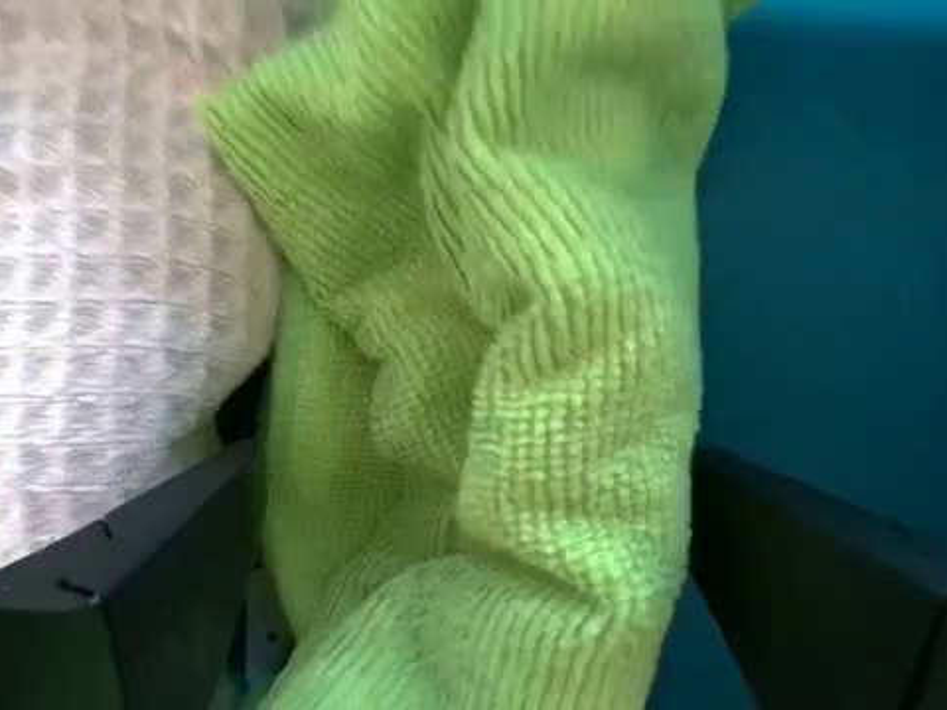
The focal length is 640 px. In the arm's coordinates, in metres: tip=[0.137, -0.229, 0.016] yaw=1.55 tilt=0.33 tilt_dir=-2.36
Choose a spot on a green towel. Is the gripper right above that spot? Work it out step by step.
Green towel: at (511, 355)
Going straight down, the gripper lands at: (482, 428)
Gap right in the image ≈ 0.011 m
Gap up in the image ≈ 0.023 m
Image right, in the arm's axes = (cos(yaw), sin(yaw)) = (cos(1.55), sin(1.55)) = (0.021, 1.000)
Image up, in the arm's axes = (-sin(yaw), cos(yaw)) = (-1.000, 0.021)
Move = gap right × image right + gap up × image up = 0.011 × (0.021, 1.000) + 0.023 × (-1.000, 0.021) = (-0.023, 0.011) m
Goal = tip + move = (0.137, -0.229) + (-0.023, 0.011) = (0.114, -0.218) m
Distance to move = √((-0.023)² + 0.011²) = 0.025 m
Lined up (within 0.02 m)? 0.025 ≥ 0.02, so no
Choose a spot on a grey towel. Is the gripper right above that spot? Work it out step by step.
Grey towel: at (77, 257)
Going straight down, the gripper lands at: (482, 428)
Gap right in the image ≈ -0.065 m
Gap up in the image ≈ 0.037 m
Image right, in the arm's axes = (cos(yaw), sin(yaw)) = (cos(1.55), sin(1.55)) = (0.021, 1.000)
Image up, in the arm's axes = (-sin(yaw), cos(yaw)) = (-1.000, 0.021)
Move = gap right × image right + gap up × image up = -0.065 × (0.021, 1.000) + 0.037 × (-1.000, 0.021) = (-0.038, -0.064) m
Goal = tip + move = (0.137, -0.229) + (-0.038, -0.064) = (0.099, -0.293) m
Distance to move = √((-0.038)² + (-0.064)²) = 0.074 m
Lined up (within 0.02 m)? 0.074 ≥ 0.02, so no
